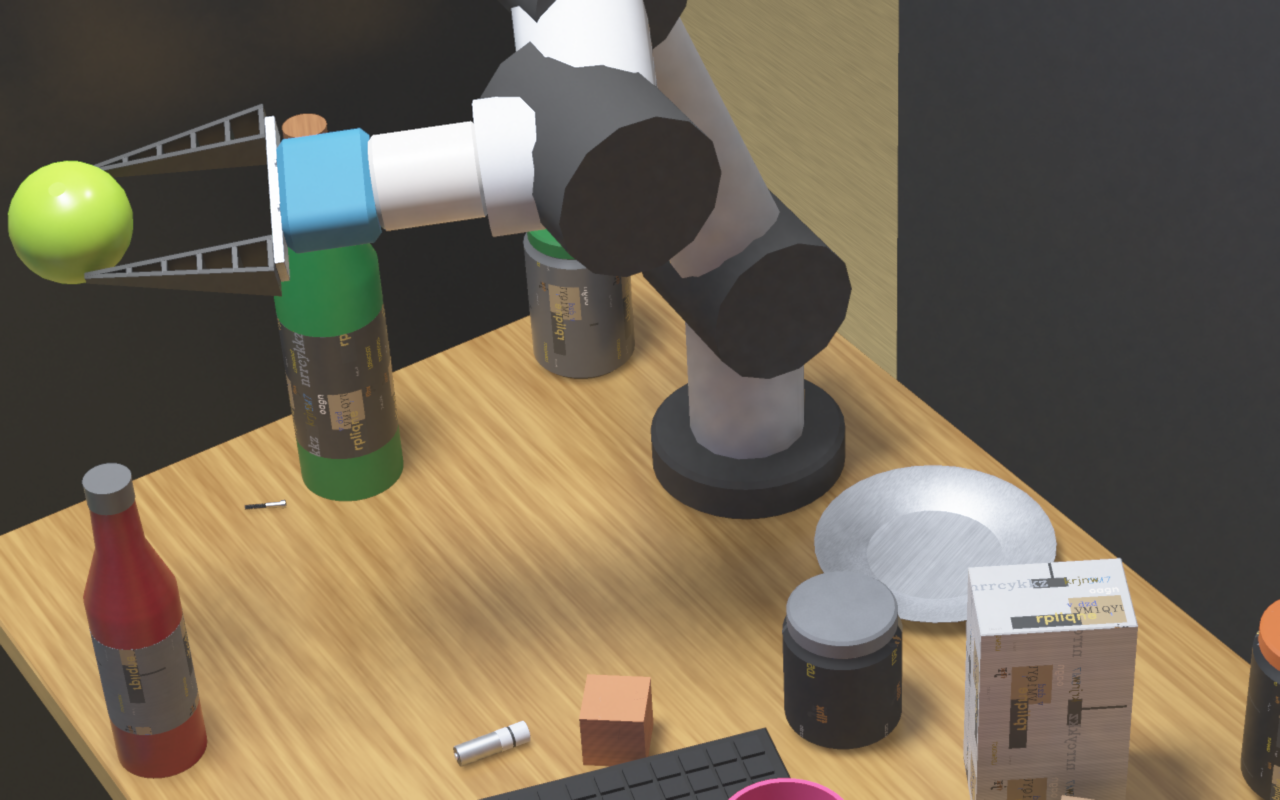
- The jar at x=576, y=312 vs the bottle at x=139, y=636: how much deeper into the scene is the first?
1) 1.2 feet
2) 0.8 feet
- 1) 1.2 feet
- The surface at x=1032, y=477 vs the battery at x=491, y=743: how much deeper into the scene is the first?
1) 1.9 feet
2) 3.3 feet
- 1) 1.9 feet
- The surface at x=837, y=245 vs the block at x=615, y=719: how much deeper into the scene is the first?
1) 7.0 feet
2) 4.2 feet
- 1) 7.0 feet
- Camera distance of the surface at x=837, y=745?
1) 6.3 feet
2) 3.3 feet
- 1) 6.3 feet
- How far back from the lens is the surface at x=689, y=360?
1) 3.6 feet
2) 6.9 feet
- 2) 6.9 feet
